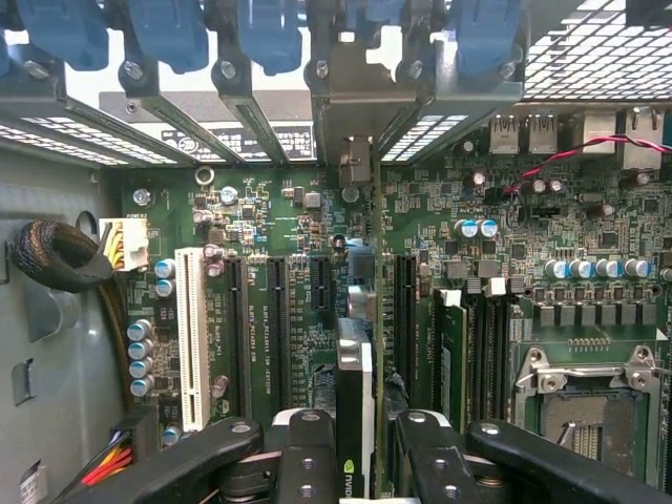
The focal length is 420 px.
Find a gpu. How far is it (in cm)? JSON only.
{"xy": [355, 420], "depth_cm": 13.1}
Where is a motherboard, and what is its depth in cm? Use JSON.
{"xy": [282, 226], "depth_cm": 20.1}
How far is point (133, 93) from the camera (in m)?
0.09
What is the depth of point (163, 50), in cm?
7.9
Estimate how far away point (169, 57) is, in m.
0.08
